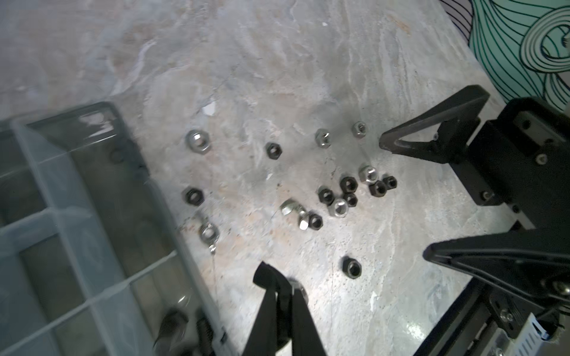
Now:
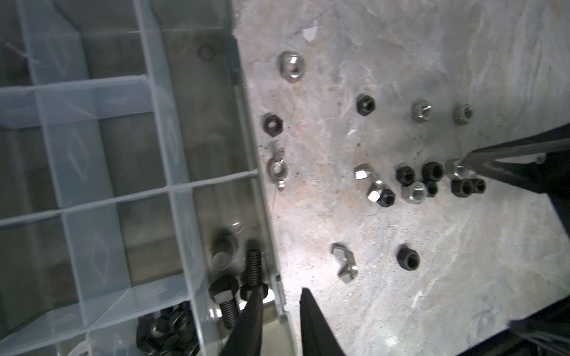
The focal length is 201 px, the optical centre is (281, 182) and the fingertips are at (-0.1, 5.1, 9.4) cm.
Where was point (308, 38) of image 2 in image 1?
[208, 113]
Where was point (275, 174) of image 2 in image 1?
[208, 238]
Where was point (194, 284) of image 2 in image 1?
out of view
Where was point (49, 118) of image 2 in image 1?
out of view
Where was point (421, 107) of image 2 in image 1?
[321, 136]
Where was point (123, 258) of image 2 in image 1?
out of view
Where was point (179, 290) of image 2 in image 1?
out of view
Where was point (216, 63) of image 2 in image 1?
[128, 162]
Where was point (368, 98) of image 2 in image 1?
[273, 145]
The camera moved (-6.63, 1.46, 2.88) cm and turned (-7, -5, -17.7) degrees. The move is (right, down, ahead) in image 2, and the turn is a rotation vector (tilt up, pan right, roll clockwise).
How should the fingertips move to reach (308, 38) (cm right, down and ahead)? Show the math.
Same point in image 1: (208, 113)
Lens distortion: small
Corrected for the turn = (208, 113) rotated by (7, 5, 17.7) degrees = (252, 69)
Shift in x = 252 − 308 = -56 px
Pixels from centre = 252 − 281 = -29 px
Depth = (focal length × move right − pixels from centre × move ahead) / shift = (201 × (-6.63) − (-29) × 2.88) / (-56) = (-1332.63 − (-83.52)) / (-56) = -1249.11 / (-56) = 22.3 cm
Right of the camera ≈ 3.0 cm
Down from the camera ≈ -15.0 cm
Offset = (right, down, depth) − fingertips = (3.0, -15.0, 22.3) − (-0.1, 5.1, 9.4) = (3.1, -20.1, 12.9) cm
Would the fingertips close on that exact spot? no
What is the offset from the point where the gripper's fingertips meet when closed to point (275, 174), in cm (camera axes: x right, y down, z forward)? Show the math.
Same point in image 1: (208, 238)
Lens distortion: small
Corrected for the turn = (208, 238) rotated by (7, 5, 17.7) degrees = (219, 191)
Shift in x = 219 − 275 = -56 px
Pixels from centre = 219 − 281 = -62 px
Depth = (focal length × move right − pixels from centre × move ahead) / shift = (201 × (-6.63) − (-62) × 2.88) / (-56) = (-1332.63 − (-178.56)) / (-56) = -1154.07 / (-56) = 20.6 cm
Right of the camera = (x − centre x) × depth / focal length = (275 − 281) × 20.6 / 201 = -0.6 cm
Down from the camera = (y − centre y) × depth / focal length = (174 − 182) × 20.6 / 201 = -0.8 cm
Offset = (right, down, depth) − fingertips = (-0.6, -0.8, 20.6) − (-0.1, 5.1, 9.4) = (-0.5, -5.9, 11.2) cm
Would the fingertips close on that exact spot? no
